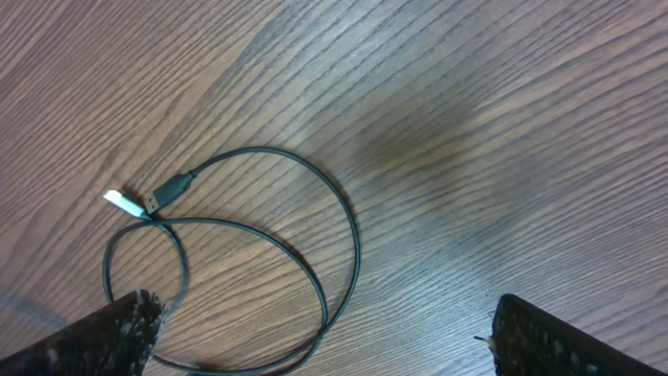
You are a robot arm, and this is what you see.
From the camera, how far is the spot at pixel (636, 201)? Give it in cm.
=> 21.4 centimeters.
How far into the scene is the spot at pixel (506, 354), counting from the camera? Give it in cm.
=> 8.9 centimeters.
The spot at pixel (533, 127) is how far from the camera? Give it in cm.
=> 21.3 centimeters.
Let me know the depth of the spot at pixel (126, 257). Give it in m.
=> 0.293 meters.
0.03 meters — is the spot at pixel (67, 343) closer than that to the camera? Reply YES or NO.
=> NO.
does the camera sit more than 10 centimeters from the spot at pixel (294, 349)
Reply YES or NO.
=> YES.
